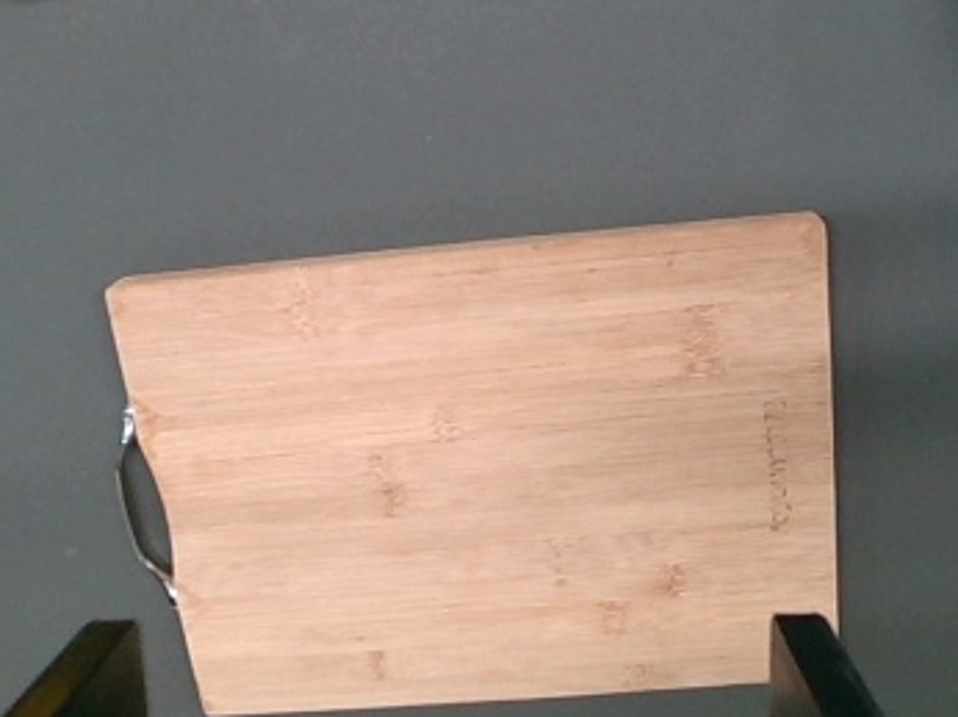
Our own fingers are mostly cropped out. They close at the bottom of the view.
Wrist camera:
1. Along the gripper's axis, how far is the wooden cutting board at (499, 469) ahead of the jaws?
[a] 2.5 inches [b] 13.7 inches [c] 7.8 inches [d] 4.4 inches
[b]
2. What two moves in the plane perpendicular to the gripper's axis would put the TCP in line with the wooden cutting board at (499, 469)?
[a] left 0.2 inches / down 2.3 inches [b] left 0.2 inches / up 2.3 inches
[a]
